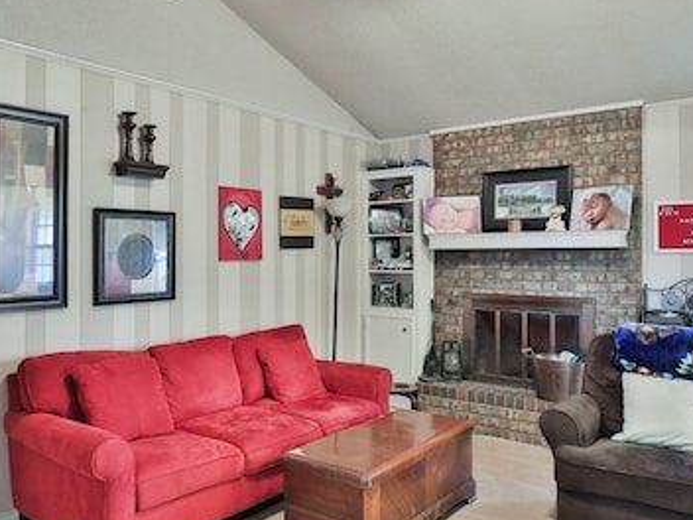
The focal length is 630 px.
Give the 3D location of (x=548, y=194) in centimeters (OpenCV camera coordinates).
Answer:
(155, -51, 496)

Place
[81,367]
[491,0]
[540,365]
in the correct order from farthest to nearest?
[540,365] > [491,0] > [81,367]

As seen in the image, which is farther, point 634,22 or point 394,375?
point 394,375

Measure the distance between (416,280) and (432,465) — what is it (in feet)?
7.44

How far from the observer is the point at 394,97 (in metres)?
5.12

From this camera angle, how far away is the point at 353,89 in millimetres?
5137

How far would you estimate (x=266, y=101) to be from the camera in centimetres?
473

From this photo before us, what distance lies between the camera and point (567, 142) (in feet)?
16.0

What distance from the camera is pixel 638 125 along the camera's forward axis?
4623mm

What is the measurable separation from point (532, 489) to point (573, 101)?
8.95 feet

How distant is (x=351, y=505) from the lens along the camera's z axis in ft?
9.16

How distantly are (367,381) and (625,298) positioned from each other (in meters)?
2.01

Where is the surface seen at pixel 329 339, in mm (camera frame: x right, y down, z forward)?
(-155, 678, 5435)

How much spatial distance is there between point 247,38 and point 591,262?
3046 millimetres

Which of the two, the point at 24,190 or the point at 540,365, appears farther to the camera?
the point at 540,365

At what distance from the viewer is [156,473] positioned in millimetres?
2715

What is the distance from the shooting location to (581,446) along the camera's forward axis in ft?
10.4

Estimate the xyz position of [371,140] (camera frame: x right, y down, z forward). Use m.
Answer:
(0.22, -1.11, 5.83)

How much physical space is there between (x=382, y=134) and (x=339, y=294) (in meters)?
1.53

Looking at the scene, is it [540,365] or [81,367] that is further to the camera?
[540,365]

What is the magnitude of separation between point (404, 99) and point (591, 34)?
1561 mm

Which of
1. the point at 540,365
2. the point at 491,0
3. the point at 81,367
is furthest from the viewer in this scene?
the point at 540,365

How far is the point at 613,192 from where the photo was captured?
468 cm
